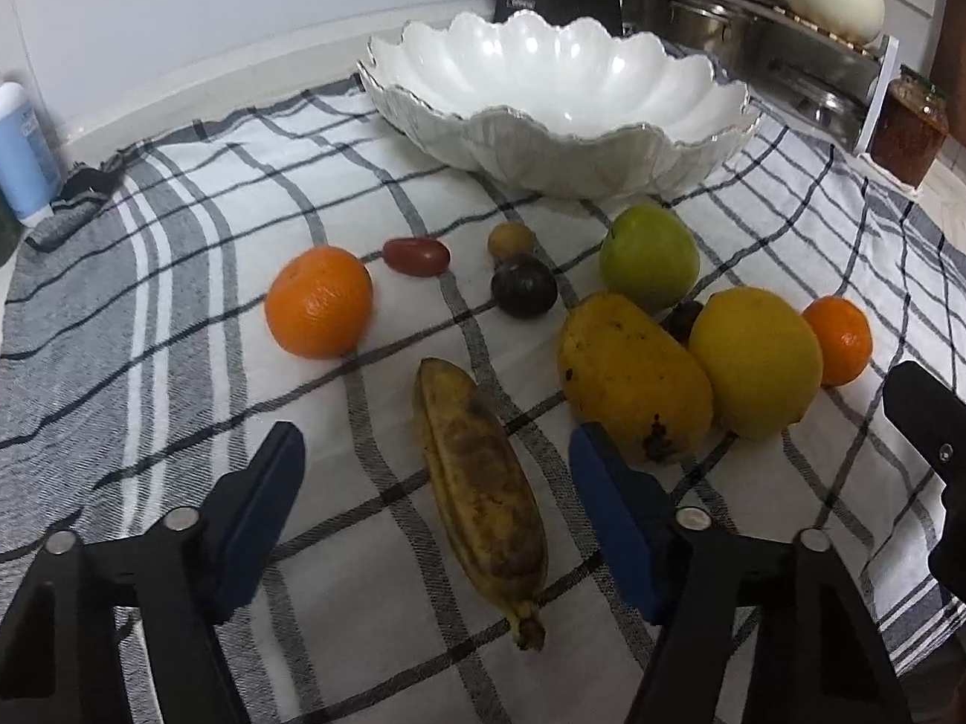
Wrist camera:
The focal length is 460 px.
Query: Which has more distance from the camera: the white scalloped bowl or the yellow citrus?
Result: The white scalloped bowl is the more distant one.
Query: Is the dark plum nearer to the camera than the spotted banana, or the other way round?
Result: The spotted banana.
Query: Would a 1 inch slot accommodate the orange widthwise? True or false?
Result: False.
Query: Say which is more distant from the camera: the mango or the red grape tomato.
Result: The red grape tomato, by depth.
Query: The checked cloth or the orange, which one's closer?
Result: That would be the orange.
